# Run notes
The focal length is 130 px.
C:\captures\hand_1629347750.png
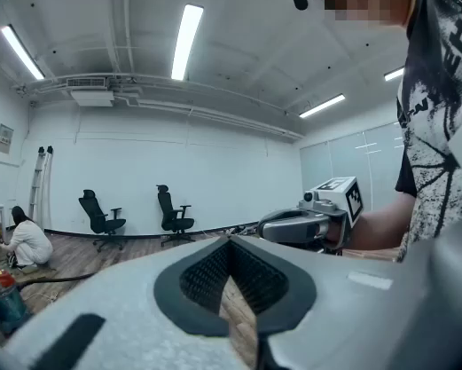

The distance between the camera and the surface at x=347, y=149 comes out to 3.0 m.
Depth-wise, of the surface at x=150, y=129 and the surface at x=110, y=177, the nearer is the surface at x=110, y=177.
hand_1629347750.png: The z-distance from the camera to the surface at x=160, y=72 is 2.1 m.
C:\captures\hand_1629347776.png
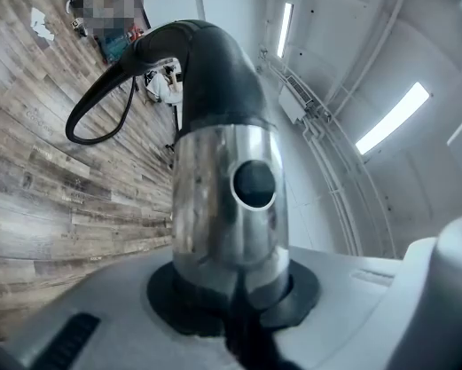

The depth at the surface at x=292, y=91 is 2.6 m.
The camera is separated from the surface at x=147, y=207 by 1.3 m.
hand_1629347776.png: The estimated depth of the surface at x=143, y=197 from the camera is 1.3 m.
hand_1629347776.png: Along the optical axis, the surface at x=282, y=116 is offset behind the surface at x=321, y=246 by 0.9 m.
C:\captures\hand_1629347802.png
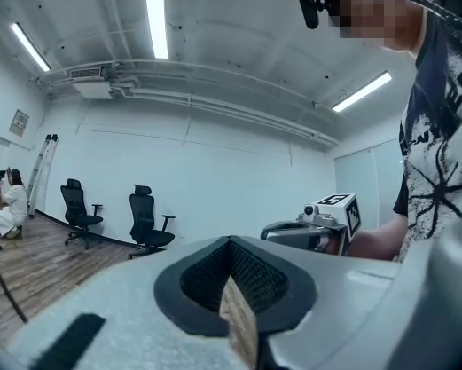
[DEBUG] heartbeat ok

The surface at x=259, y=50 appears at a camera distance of 1.7 m.
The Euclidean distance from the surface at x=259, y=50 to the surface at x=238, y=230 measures 3.4 m.
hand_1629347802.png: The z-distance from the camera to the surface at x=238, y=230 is 2.5 m.
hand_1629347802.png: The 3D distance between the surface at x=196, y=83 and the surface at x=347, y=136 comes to 3.9 m.
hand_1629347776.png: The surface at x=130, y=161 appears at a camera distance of 1.1 m.
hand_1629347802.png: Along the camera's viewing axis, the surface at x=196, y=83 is 2.3 m out.
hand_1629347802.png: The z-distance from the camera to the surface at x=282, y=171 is 2.9 m.
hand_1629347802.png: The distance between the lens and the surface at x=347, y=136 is 2.7 m.
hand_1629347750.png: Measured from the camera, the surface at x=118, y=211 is 2.3 m away.
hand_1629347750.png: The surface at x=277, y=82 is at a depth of 2.8 m.
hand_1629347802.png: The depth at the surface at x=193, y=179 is 2.4 m.
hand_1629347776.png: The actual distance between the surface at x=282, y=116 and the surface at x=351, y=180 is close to 2.3 m.
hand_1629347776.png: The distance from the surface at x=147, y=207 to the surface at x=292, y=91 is 3.6 m.
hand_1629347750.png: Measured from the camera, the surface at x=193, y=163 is 3.0 m away.
